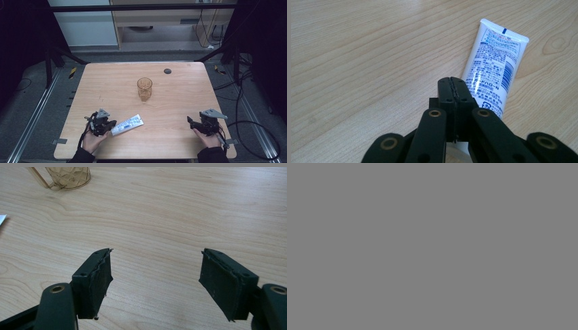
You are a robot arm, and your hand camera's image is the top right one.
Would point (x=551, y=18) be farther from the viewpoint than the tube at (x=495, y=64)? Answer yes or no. yes
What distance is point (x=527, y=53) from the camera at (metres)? about 0.175 metres
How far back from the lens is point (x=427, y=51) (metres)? about 0.163 metres
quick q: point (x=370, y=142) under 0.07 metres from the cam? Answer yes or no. no
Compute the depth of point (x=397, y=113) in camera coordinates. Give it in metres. about 0.133 metres
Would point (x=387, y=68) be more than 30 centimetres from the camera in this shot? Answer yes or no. no
